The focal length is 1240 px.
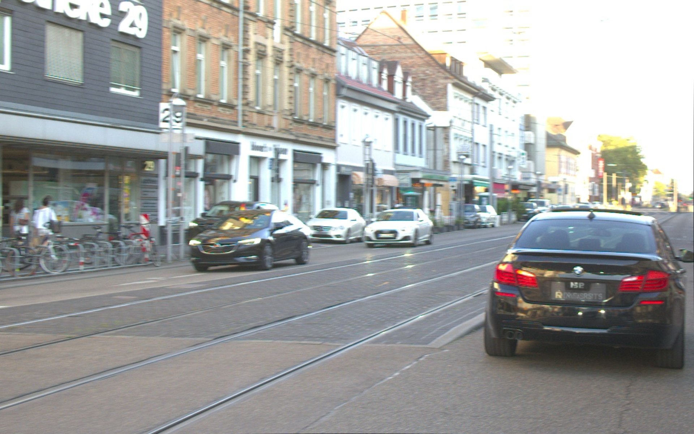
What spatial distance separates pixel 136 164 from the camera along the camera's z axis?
39.3 m

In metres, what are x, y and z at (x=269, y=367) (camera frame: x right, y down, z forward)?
(-0.68, 1.40, 11.27)

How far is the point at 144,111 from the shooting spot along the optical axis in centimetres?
3952

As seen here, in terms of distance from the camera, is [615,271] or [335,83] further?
[335,83]

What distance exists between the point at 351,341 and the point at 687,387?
3956 millimetres

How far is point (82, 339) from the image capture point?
13.6 m

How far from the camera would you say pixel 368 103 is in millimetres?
66240

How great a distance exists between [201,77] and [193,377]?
3435 centimetres

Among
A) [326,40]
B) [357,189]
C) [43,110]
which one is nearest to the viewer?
[43,110]

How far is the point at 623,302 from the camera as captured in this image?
10.6 meters

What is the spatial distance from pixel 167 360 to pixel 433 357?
2.57m

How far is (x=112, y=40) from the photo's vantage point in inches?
1472

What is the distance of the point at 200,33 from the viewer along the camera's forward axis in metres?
43.9

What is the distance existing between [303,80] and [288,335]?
41.3 m

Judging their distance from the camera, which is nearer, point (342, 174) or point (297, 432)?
point (297, 432)

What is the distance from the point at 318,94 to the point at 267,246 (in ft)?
96.3

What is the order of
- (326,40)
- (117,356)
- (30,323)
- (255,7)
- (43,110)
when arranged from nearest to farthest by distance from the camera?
(117,356), (30,323), (43,110), (255,7), (326,40)

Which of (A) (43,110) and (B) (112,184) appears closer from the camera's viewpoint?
(A) (43,110)

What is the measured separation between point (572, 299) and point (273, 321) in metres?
5.75

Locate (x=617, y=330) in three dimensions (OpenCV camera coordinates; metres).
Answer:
(2.33, 1.00, 10.57)

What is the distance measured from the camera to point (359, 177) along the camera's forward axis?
2549 inches

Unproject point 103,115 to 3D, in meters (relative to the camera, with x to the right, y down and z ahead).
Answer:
(-7.17, -2.88, 36.83)

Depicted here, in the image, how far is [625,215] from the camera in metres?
12.5
